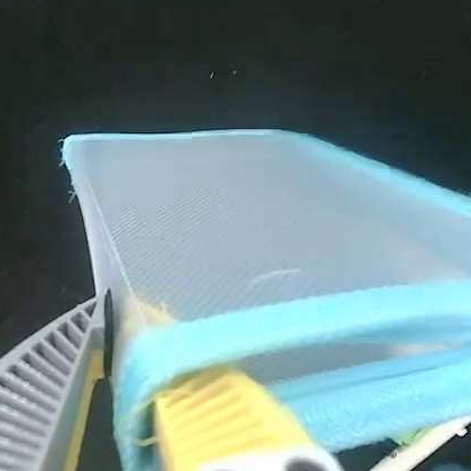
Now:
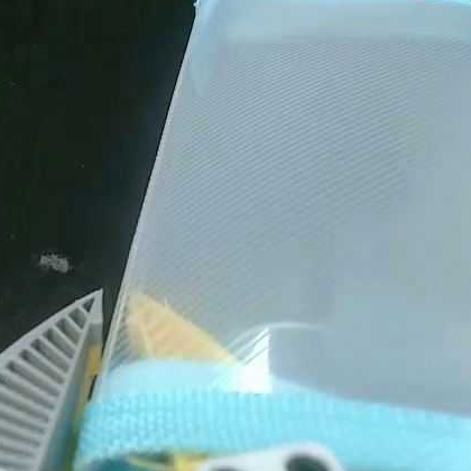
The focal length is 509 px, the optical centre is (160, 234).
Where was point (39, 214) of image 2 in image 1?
out of view
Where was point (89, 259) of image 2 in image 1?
[11, 316]
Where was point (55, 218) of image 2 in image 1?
out of view
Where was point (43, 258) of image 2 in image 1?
out of view
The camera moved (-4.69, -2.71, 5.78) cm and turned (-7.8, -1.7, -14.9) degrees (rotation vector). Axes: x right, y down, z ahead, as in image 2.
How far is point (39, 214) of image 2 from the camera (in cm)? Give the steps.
Same point in image 1: out of view, so can't triangulate
Depth ≈ 23.8 cm
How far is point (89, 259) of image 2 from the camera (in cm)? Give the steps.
Same point in image 1: (11, 316)
Lens distortion: small
Without the rotation = (11, 316) rotated by (7.8, 1.7, 14.9) degrees = (21, 208)
Parallax in x = 21 - 89 = -68 px
Pixels from centre = 21 - 160 = -139 px
Depth = (focal length * move right - pixels from centre * move ahead) / parallax = (509 * (-4.69) - (-139) * 5.78) / (-68) = (-2387.21 - (-803.42)) / (-68) = -1583.79 / (-68) = 23.3 cm
